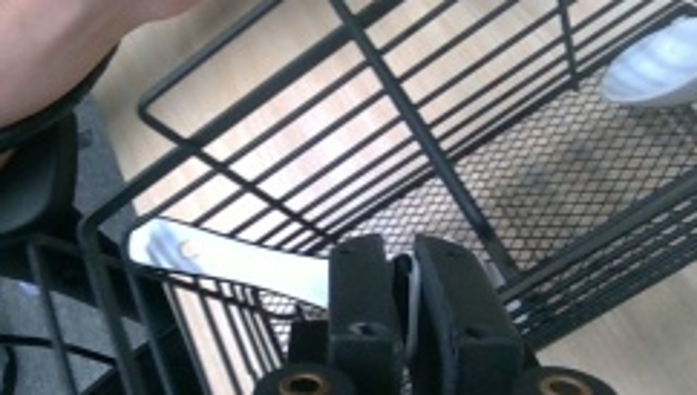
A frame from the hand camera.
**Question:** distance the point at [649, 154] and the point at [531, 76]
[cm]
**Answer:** Around 5.7 cm.

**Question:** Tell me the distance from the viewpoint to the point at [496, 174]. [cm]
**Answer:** Around 26.9 cm.

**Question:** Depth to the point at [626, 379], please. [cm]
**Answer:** Around 22.6 cm.

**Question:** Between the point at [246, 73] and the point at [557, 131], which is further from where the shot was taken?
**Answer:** The point at [246, 73].

